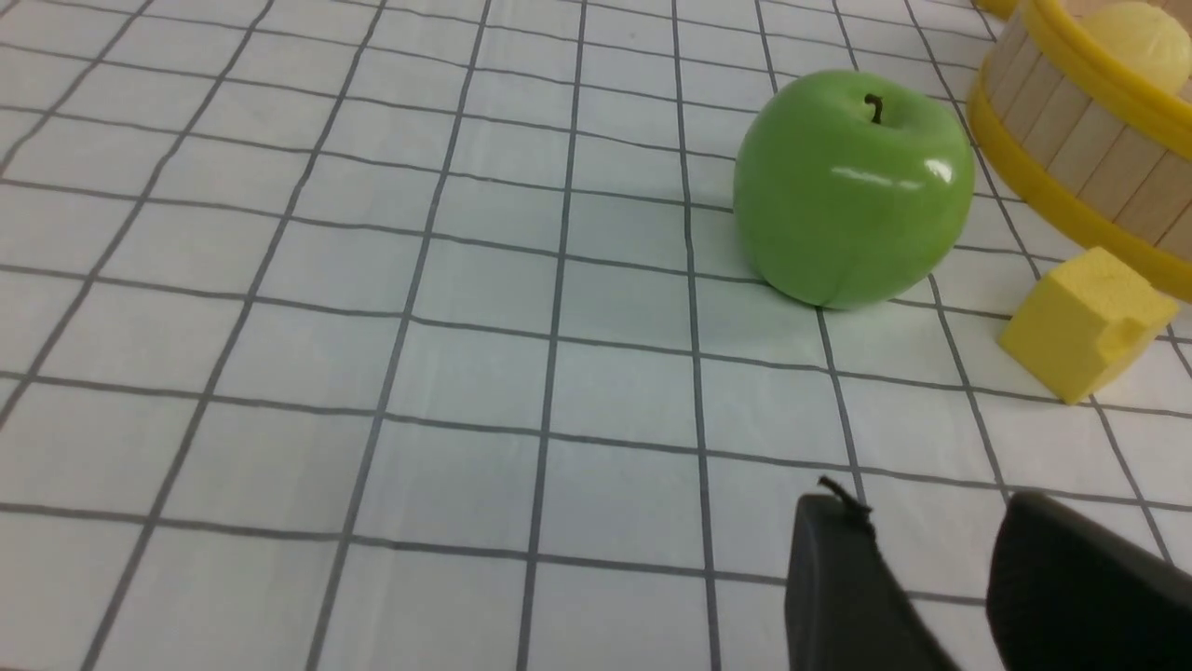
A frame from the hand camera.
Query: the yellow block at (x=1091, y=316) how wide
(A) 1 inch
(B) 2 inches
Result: (B) 2 inches
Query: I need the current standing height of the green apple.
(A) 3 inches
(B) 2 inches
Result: (A) 3 inches
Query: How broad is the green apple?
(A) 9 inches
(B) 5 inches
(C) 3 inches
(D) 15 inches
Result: (C) 3 inches
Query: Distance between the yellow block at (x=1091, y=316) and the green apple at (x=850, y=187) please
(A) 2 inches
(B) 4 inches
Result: (B) 4 inches
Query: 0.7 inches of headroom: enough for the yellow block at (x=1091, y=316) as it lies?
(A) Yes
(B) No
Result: (B) No
